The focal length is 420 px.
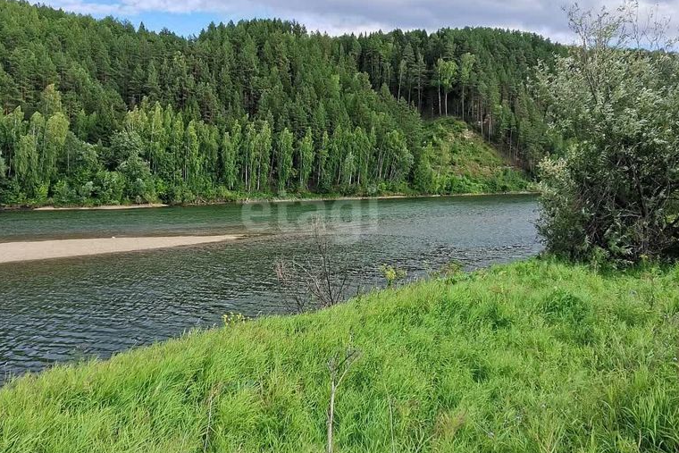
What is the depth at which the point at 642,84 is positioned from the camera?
13655 millimetres

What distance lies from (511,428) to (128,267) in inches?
1008

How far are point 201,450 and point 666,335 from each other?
584cm

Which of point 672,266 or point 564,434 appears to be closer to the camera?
point 564,434

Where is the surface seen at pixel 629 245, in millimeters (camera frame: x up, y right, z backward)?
(-556, 8736, -13539)

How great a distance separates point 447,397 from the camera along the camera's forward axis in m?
5.37

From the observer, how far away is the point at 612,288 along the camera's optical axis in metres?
10.1

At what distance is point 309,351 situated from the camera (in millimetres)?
6646

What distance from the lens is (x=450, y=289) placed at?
35.0ft

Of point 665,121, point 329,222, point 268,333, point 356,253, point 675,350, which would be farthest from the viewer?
point 329,222

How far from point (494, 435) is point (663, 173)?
12622 millimetres

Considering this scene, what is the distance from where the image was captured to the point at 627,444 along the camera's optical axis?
3.55m

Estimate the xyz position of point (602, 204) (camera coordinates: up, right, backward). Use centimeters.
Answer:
(74, 847, -1438)

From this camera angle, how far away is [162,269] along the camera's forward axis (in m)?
24.9

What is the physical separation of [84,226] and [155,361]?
4511cm

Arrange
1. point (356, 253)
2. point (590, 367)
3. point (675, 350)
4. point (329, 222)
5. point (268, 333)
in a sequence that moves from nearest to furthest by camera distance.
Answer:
1. point (675, 350)
2. point (590, 367)
3. point (268, 333)
4. point (356, 253)
5. point (329, 222)

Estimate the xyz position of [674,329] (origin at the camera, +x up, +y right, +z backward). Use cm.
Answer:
(-137, 447, -606)

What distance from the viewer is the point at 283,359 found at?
6301mm

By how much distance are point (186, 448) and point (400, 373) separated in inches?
118

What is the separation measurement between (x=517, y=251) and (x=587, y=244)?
16.6 meters

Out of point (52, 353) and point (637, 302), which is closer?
point (637, 302)

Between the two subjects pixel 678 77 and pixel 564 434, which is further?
pixel 678 77

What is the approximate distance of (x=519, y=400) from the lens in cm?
500
